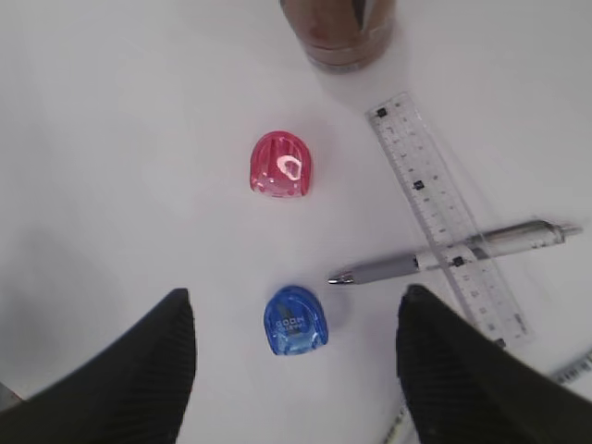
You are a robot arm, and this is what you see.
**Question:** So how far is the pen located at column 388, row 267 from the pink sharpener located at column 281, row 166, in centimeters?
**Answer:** roughly 9.1 centimeters

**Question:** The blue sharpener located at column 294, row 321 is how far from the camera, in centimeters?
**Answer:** roughly 28.0 centimeters

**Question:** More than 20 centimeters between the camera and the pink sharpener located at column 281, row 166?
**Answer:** yes

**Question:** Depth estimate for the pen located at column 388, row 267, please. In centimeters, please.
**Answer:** roughly 27.8 centimeters

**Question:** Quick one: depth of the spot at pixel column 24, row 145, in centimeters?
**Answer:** roughly 33.2 centimeters

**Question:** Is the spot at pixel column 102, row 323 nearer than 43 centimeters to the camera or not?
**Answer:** yes

